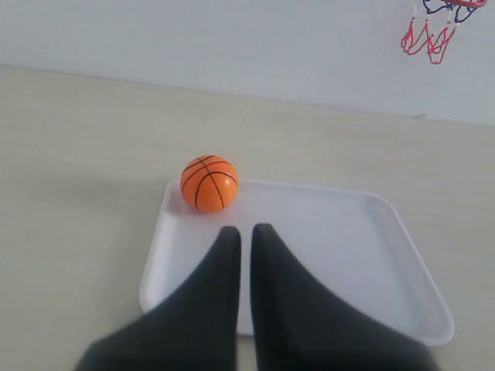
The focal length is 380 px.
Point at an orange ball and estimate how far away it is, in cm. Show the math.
Pixel: (209, 183)
Edges: (180, 184), (238, 184)
Span in pixels = 238 − 180 = 58 px
True span ≈ 5.8 cm
Depth = focal length × true span / span in pixels = 380 × 5.8 / 58 = 38.0 cm
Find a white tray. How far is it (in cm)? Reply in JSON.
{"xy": [332, 256], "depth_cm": 37.7}
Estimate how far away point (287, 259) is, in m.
0.092
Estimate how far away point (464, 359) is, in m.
0.300
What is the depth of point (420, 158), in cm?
57.2
